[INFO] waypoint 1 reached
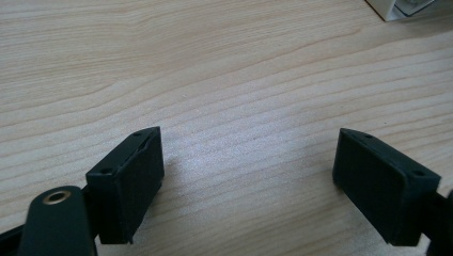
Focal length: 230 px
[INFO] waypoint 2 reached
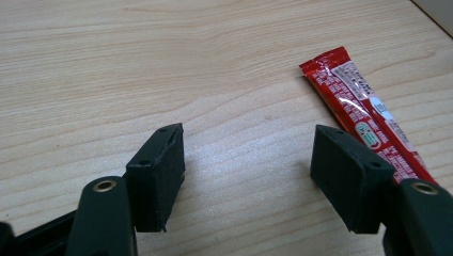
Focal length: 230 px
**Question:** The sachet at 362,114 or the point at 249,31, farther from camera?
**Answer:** The point at 249,31

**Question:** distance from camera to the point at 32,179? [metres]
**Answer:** 0.103 m

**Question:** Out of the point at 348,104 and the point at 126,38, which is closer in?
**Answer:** The point at 348,104

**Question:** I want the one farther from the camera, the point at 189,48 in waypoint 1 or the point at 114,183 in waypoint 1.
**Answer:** The point at 189,48 in waypoint 1

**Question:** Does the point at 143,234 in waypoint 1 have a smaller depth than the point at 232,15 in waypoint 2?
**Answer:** Yep

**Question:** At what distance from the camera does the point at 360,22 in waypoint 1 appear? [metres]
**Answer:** 0.154 m

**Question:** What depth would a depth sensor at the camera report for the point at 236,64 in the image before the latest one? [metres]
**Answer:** 0.134 m

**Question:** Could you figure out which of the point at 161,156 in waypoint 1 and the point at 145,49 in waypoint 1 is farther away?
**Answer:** The point at 145,49 in waypoint 1

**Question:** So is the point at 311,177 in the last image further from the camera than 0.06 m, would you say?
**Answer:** Yep

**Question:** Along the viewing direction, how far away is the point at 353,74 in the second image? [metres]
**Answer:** 0.120 m

